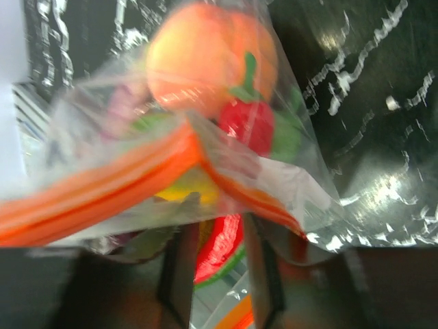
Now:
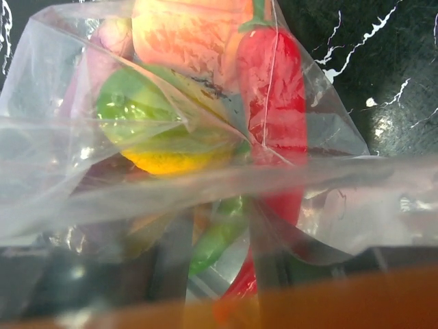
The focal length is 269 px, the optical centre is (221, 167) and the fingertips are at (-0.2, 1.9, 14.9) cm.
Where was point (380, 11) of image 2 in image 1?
[390, 7]
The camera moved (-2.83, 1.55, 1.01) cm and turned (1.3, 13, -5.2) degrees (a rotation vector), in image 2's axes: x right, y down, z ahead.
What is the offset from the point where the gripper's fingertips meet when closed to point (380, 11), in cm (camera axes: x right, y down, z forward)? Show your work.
Match in image 1: (390, 7)
Lens distortion: small
Without the rotation = (390, 7) rotated by (-1.3, -13, 5.2) degrees = (324, 43)
Disparity in x = 324 - 380 = -56 px
Pixels from centre = 324 - 221 = 103 px
Depth = (focal length * move right - pixels from centre * move ahead) / disparity = (269 * (-2.83) - 103 * 1.01) / (-56) = (-761.27 - 104.03) / (-56) = -865.3 / (-56) = 15.5 cm
Right of the camera ~ 9.3 cm
Down from the camera ~ -9.2 cm
Offset = (right, down, depth) - fingertips = (9.3, -9.2, 15.5) - (-0.2, 1.9, 14.9) = (9.5, -11.1, 0.6) cm
Between the fingers? no
